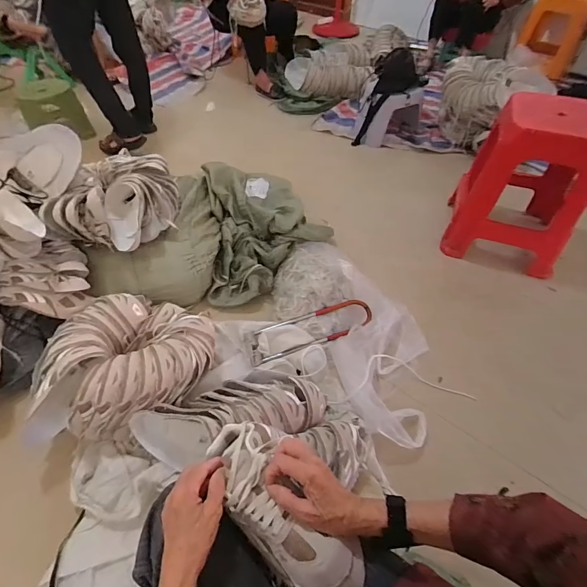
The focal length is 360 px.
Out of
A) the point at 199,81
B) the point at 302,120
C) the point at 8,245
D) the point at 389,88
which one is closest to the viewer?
the point at 8,245

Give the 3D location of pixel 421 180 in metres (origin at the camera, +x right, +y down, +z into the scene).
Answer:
(0.558, -0.491, 1.593)

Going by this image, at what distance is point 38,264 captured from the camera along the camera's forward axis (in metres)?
1.034

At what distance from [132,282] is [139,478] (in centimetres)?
54.5

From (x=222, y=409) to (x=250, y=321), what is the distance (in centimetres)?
33.1

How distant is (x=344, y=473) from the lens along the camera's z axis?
785 millimetres

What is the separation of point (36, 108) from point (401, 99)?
158.2 centimetres

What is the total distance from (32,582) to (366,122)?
1.866m

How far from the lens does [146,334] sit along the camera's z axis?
100.2 centimetres

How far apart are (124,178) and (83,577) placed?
3.410ft

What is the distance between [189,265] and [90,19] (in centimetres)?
114.5

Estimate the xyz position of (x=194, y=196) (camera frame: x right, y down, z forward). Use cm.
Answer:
(-34.2, -33.4, 127.2)

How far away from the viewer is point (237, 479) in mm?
485

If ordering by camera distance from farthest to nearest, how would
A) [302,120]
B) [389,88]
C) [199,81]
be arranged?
[199,81]
[302,120]
[389,88]

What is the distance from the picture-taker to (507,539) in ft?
1.242

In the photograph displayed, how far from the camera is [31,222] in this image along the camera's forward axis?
1.033 meters

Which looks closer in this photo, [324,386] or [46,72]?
[324,386]

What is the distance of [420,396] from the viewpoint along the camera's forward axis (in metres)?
1.063

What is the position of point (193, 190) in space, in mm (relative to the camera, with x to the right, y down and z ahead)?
(-349, -358, 1284)

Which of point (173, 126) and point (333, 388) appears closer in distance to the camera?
point (333, 388)

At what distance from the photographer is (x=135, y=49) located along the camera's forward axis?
1.634 m

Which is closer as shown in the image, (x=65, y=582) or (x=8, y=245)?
(x=65, y=582)

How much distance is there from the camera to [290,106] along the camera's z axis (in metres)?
1.960
